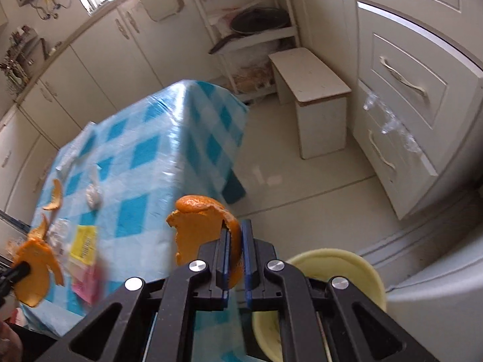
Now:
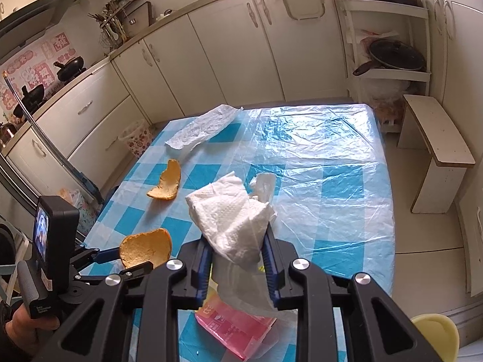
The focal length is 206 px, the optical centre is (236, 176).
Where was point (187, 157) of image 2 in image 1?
[67, 173]
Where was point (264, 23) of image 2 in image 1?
[133, 33]
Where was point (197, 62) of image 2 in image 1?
[86, 86]
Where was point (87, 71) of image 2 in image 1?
[0, 123]
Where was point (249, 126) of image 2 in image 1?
[101, 134]
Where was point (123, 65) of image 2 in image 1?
[28, 107]
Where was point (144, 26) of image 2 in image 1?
[40, 64]
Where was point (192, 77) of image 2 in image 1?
[86, 101]
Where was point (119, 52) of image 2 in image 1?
[23, 96]
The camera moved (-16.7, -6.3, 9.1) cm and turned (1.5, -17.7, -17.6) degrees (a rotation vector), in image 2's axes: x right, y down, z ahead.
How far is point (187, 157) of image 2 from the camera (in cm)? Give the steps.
Same point in image 1: (67, 173)
Lens distortion: too large to triangulate
Estimated depth: about 39.2 cm
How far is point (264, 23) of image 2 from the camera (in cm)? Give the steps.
Same point in image 1: (133, 33)
Lens distortion: too large to triangulate
Estimated depth: about 77.2 cm
